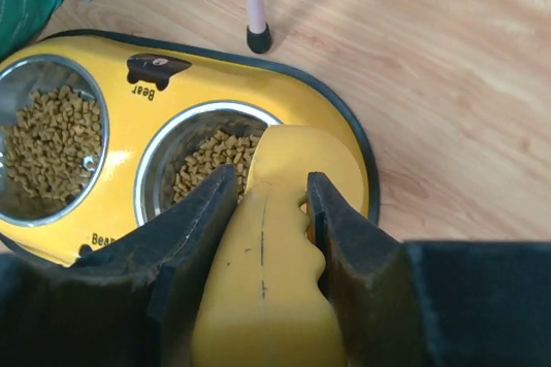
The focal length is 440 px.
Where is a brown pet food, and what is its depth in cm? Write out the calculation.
Pixel: (54, 135)
Edges: (52, 91), (52, 199)
Size in the image = 199 - 91 = 108 px
Actual size ≈ 9.6 cm
Depth = focal length · actual size / size in the image = 440 · 9.6 / 108 = 39.1 cm
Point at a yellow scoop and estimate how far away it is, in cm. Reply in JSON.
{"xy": [266, 326], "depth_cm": 6.8}
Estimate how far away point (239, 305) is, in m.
0.072
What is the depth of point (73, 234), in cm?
33.6
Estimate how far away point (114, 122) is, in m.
0.339
